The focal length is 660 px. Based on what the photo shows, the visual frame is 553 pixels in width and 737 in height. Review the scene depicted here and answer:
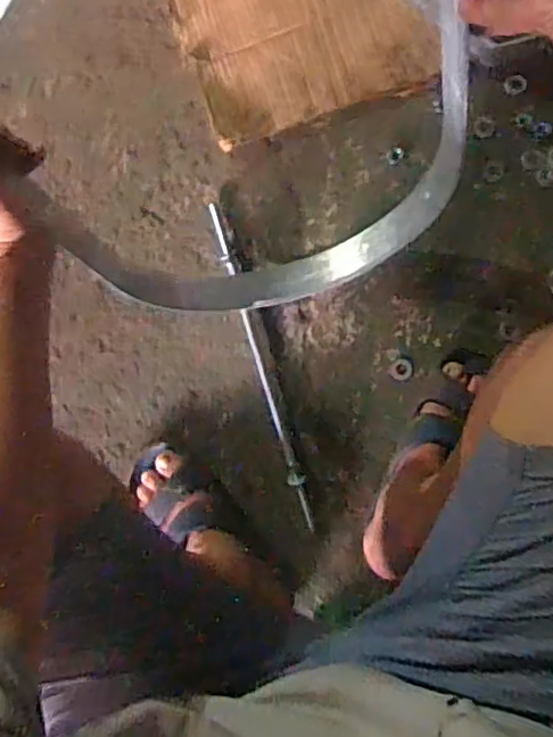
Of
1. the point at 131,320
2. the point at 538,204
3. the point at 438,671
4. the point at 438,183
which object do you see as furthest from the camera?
the point at 131,320

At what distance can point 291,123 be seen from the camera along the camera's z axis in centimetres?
82.3

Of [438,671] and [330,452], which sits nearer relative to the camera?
[438,671]

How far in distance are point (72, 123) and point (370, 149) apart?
401 millimetres

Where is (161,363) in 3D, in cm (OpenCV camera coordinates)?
(-15.3, -0.7, 88.0)

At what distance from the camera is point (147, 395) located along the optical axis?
88.4cm

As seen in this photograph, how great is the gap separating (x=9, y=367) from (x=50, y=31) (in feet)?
2.060

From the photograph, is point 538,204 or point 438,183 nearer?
point 438,183

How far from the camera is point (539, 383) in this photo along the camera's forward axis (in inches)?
16.14

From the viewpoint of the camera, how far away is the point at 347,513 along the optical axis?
85.9cm

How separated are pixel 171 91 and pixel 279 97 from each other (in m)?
0.147

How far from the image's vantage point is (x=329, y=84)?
2.663 feet

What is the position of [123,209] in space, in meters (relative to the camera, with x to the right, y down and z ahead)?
(-0.204, -0.212, 0.872)

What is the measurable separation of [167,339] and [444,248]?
37.4cm

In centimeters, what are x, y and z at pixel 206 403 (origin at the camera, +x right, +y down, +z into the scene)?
(-9.2, 4.5, 87.6)

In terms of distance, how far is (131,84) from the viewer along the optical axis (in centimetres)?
86.6

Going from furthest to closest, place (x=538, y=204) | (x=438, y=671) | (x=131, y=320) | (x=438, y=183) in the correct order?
1. (x=131, y=320)
2. (x=538, y=204)
3. (x=438, y=183)
4. (x=438, y=671)

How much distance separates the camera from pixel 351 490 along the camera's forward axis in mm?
859

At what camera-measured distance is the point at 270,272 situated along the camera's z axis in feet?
2.787

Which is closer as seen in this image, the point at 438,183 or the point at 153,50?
the point at 438,183

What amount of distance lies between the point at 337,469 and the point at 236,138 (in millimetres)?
446

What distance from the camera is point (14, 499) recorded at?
43.6 cm

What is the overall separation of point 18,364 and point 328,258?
44.4cm
